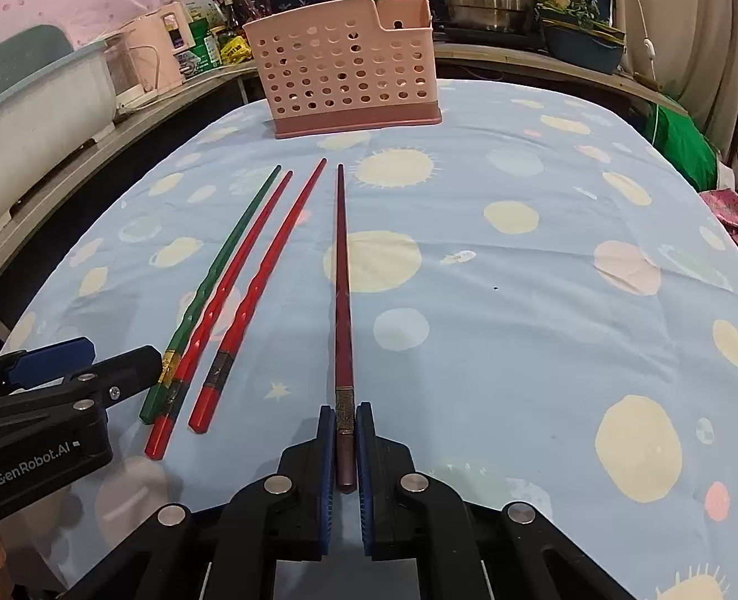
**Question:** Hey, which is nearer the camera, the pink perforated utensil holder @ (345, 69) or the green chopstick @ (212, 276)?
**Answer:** the green chopstick

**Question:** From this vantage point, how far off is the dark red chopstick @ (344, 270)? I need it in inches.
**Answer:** 7.1in

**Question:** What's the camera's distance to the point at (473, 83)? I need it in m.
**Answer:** 0.461m

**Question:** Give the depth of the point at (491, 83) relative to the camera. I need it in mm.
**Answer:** 464mm

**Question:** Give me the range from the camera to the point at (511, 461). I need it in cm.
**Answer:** 10.8cm

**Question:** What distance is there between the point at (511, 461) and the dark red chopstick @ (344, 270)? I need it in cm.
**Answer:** 12.2cm

